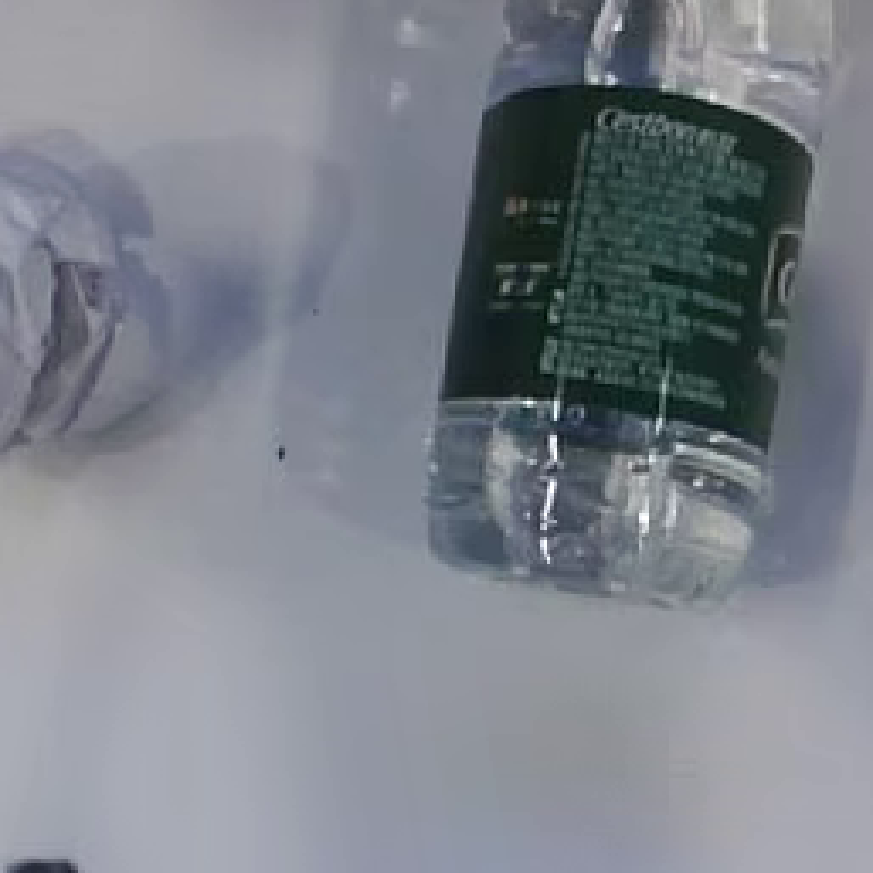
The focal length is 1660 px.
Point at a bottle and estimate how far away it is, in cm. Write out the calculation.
Position in the image: (616, 348)
Endpoints: (479, 165), (801, 217)
Apparent size = √((801 − 479)² + (217 − 165)²) = 326 px
True size ≈ 5.6 cm
Distance from the camera = focal length × true size ÷ apparent size = 1660 × 5.6 ÷ 326 = 28.5 cm
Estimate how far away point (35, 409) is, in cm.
31.2
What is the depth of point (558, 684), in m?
0.325
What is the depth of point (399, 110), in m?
0.339
